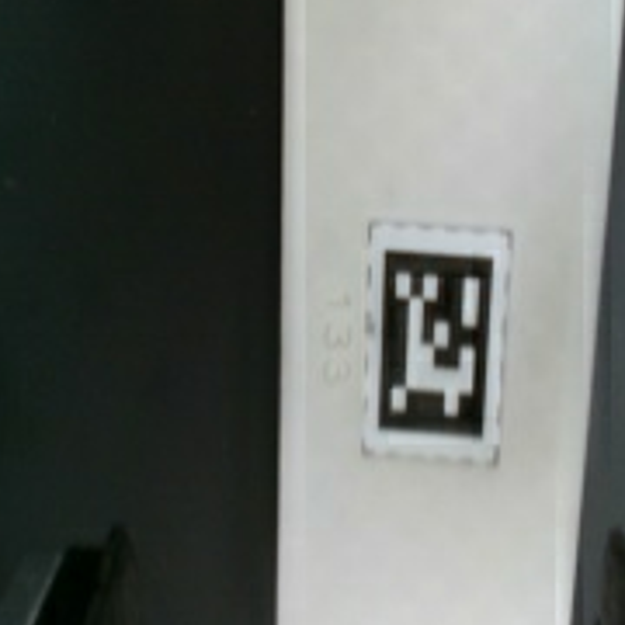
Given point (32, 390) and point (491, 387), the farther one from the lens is point (32, 390).
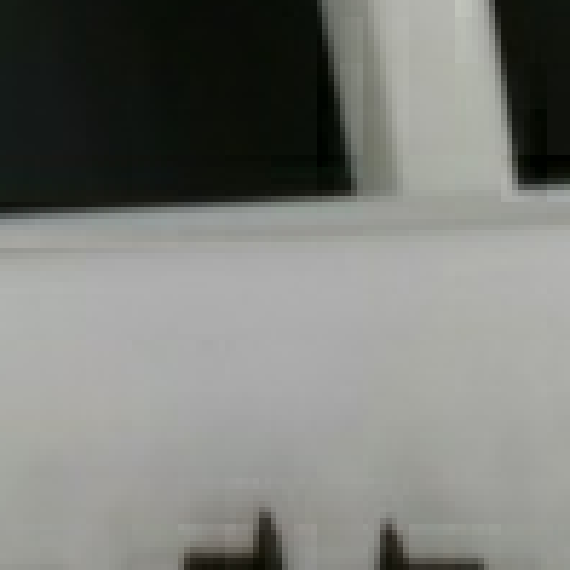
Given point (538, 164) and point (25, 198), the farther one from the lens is point (538, 164).
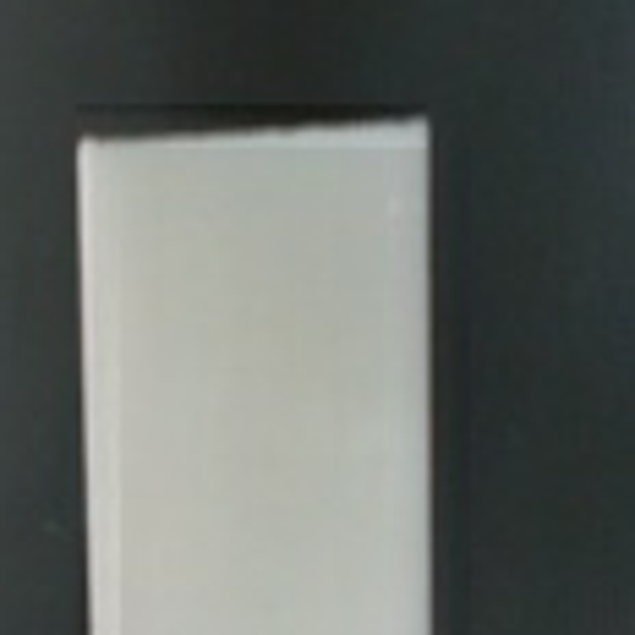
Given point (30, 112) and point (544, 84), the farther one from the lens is point (30, 112).
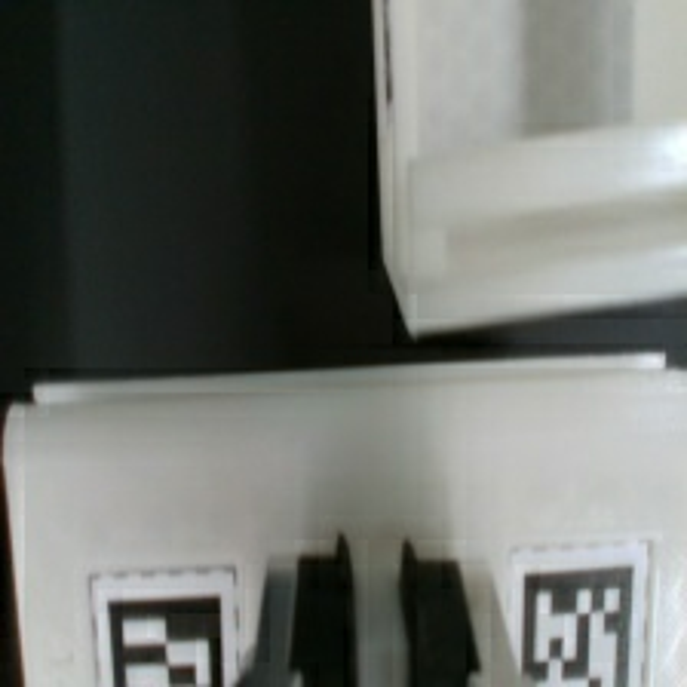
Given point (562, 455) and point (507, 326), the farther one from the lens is point (507, 326).
